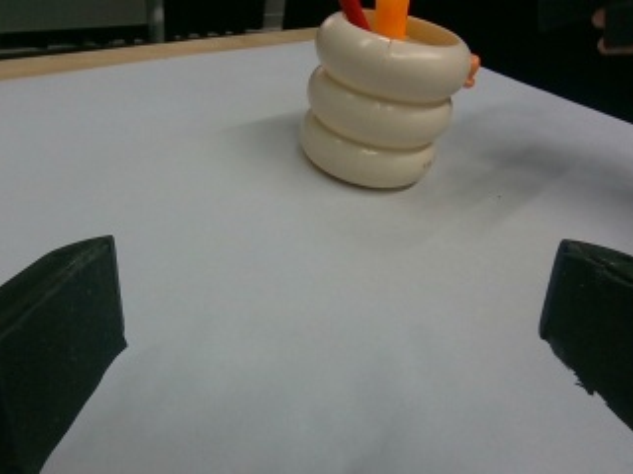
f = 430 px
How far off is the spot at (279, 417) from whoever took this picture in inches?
6.5 inches
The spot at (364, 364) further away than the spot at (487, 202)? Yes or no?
no
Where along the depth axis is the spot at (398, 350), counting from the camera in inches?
8.0 inches
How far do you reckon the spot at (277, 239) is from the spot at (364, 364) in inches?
3.5 inches
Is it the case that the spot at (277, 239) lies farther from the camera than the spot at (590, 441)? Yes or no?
yes
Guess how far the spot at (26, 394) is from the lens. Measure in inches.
2.3 inches
